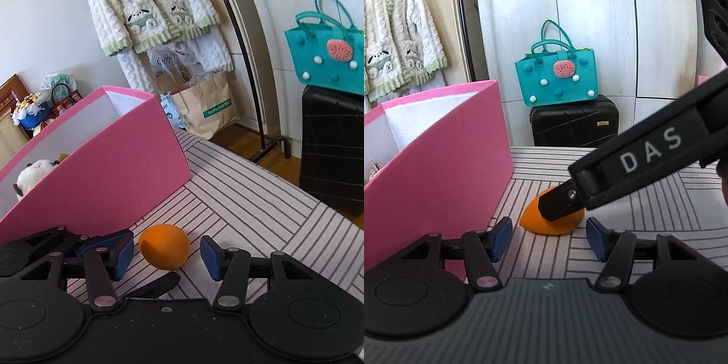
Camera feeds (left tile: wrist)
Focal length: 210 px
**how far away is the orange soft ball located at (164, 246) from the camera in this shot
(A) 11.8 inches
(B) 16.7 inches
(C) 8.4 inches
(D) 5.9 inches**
D

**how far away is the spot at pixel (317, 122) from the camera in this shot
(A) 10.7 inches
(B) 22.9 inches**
B

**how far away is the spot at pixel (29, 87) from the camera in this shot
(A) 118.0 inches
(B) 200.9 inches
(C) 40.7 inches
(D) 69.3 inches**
C

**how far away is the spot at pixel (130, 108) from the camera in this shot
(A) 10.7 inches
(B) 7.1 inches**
A

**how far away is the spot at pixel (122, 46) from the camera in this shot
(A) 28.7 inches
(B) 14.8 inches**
A

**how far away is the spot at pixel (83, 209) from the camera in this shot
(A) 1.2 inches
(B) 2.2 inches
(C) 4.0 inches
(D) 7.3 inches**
D

